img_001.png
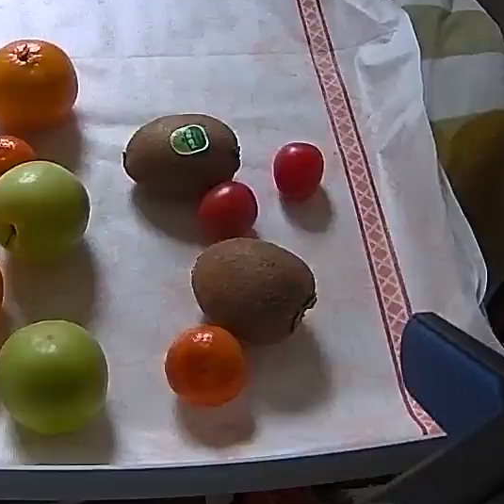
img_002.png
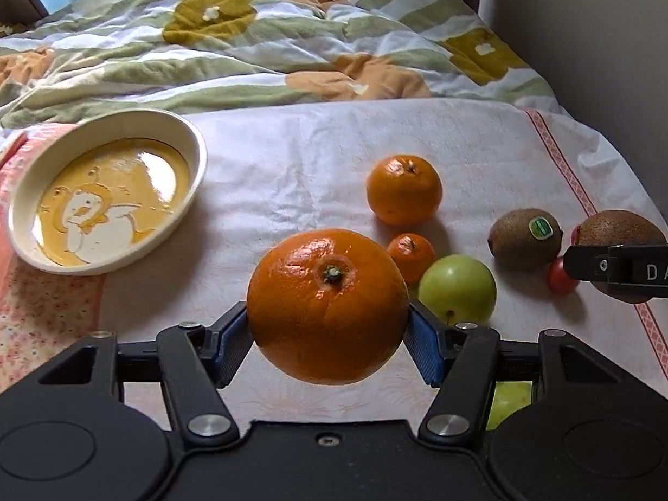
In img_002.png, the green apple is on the right.
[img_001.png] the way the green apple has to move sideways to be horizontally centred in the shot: right.
